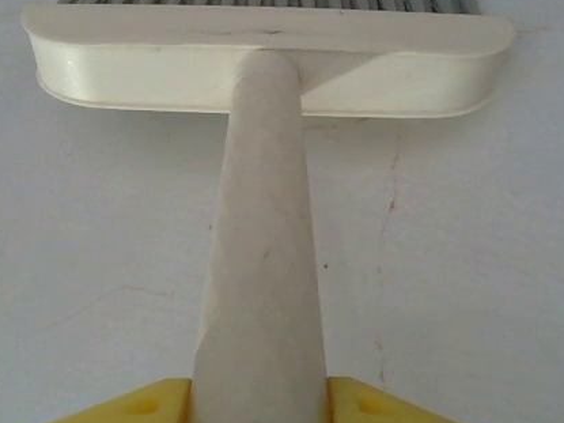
Operator: Tell me the distance from the viewpoint to pixel x=508, y=71.
A: 19.3 centimeters B: 34.7 centimeters
Robot: A: 19.3 centimeters
Operator: Judging from the image, how far is pixel x=358, y=227 from pixel x=326, y=86?
A: 5.2 centimeters B: 10.0 centimeters
Robot: A: 5.2 centimeters
Operator: Pixel x=326, y=86 is how far from the camera?
A: 7.4 centimeters B: 16.4 centimeters C: 79.0 centimeters D: 36.0 centimeters
Robot: B: 16.4 centimeters
